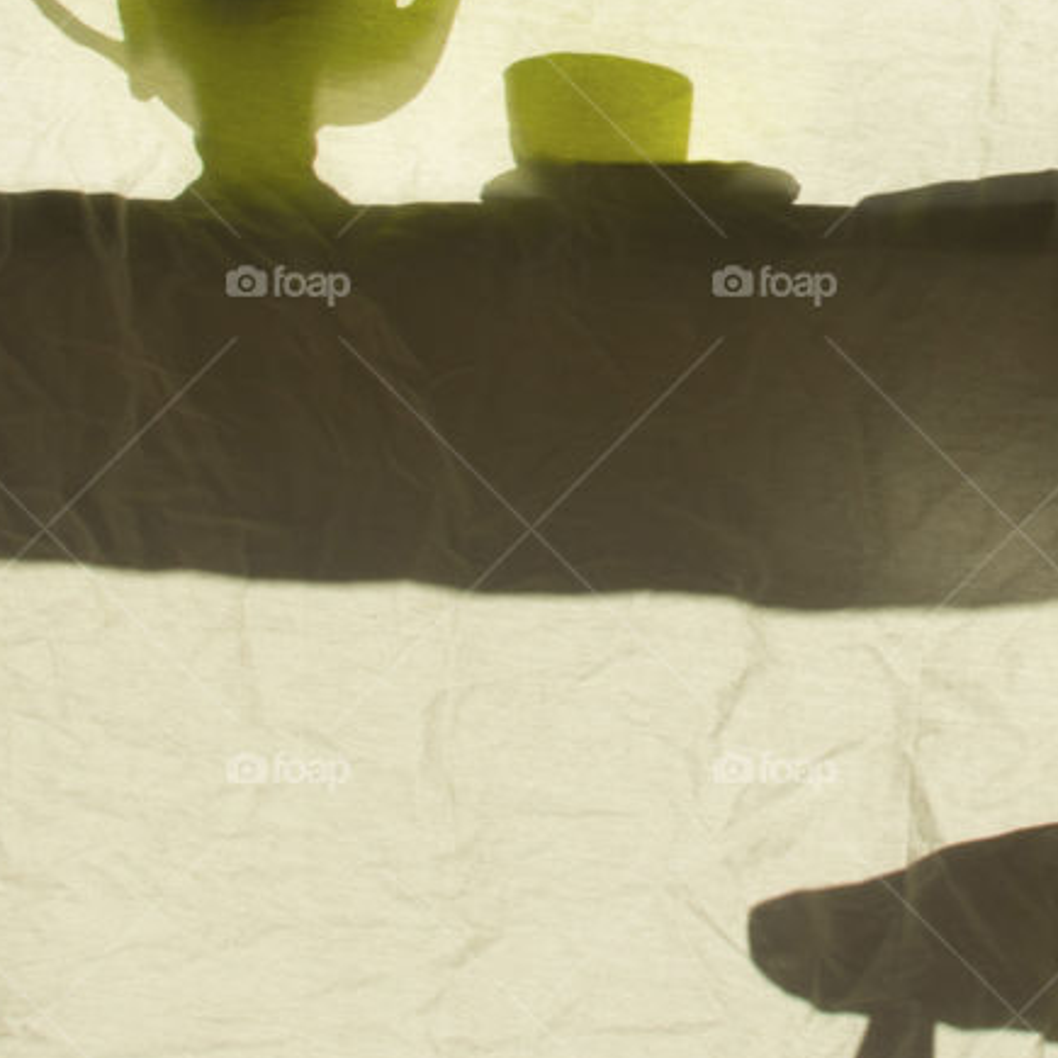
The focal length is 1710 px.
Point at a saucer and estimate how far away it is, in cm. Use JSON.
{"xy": [643, 183], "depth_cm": 78.3}
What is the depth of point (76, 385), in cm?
81.2
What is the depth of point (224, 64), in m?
0.791
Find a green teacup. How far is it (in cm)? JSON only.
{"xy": [597, 110], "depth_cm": 78.0}
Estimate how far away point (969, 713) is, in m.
0.793
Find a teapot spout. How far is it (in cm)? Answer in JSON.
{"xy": [417, 23], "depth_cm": 78.2}
